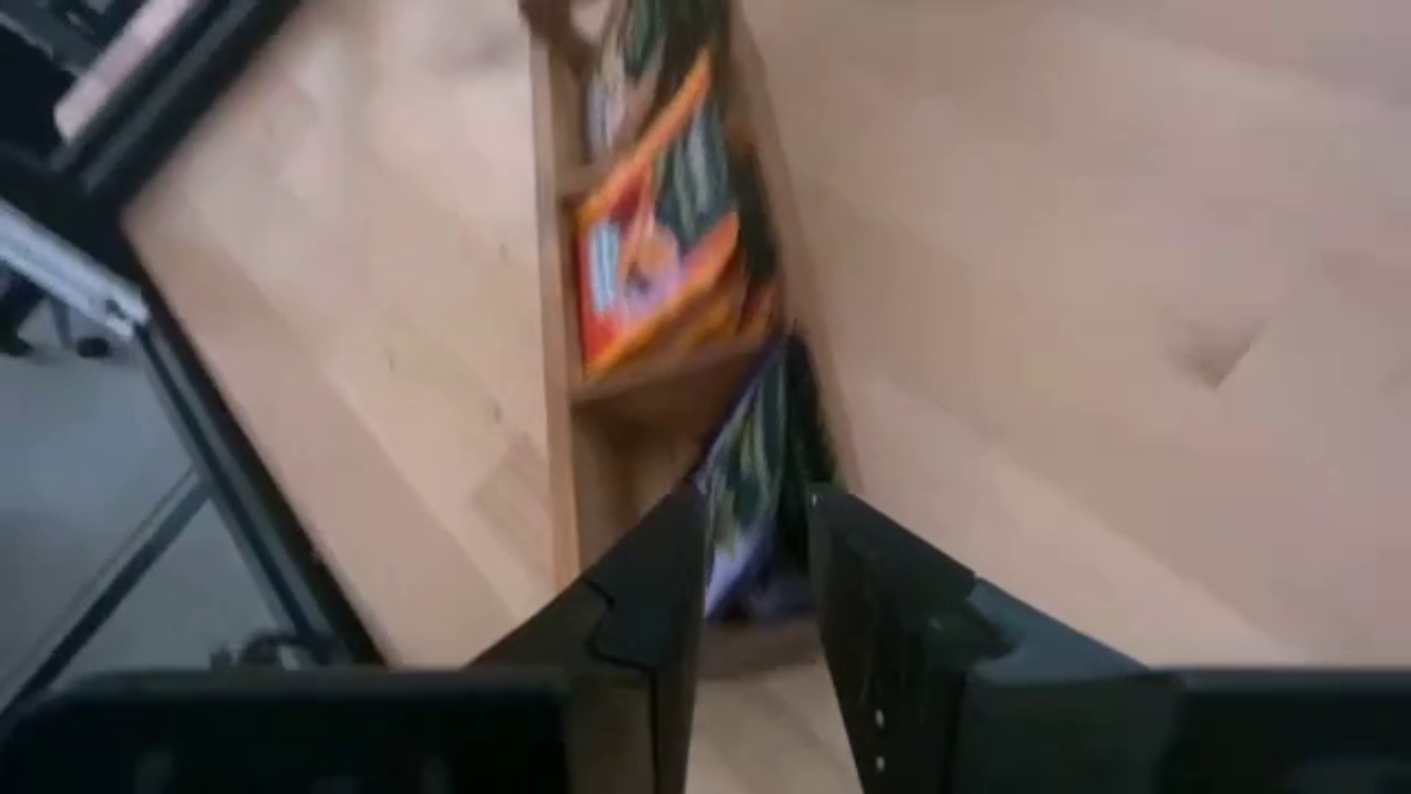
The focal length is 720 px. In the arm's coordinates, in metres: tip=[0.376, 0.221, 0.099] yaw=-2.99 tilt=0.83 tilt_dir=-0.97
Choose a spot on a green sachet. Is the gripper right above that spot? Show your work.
Green sachet: pixel (750, 477)
Spot straight below the gripper: (912, 590)
Offset right in the picture ~ -0.022 m
Offset up in the picture ~ 0.020 m
Picture right, in the arm's axes = (cos(yaw), sin(yaw)) = (cos(-2.99), sin(-2.99)) = (-0.989, -0.151)
Picture up, in the arm's axes = (-sin(yaw), cos(yaw)) = (0.151, -0.989)
Move = offset right * picture right + offset up * picture up = -0.022 * (-0.989, -0.151) + 0.020 * (0.151, -0.989) = (0.025, -0.016) m
New position = tip + move = (0.376, 0.221) + (0.025, -0.016) = (0.401, 0.205) m
Distance to move = sqrt(0.025**2 + (-0.016)**2) = 0.030 m
Lined up (within 0.02 m)? 0.030 >= 0.02, so no
